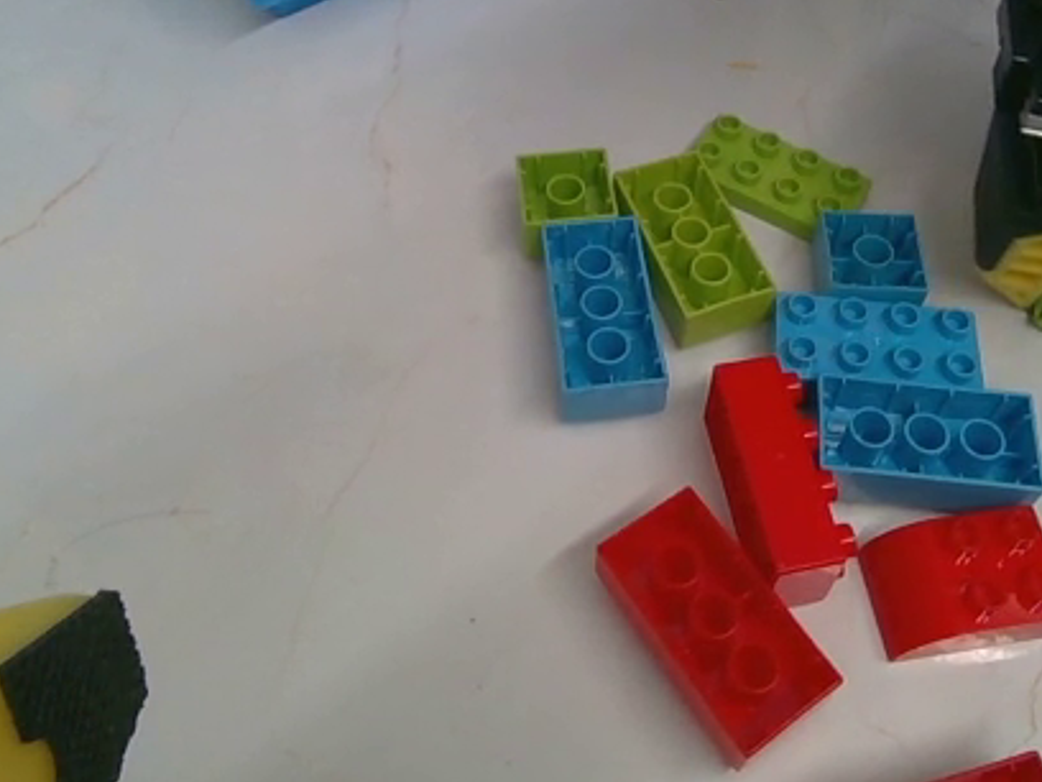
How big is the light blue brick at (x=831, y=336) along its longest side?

roughly 6.2 centimetres

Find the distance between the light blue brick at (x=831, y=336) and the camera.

roughly 31.2 centimetres

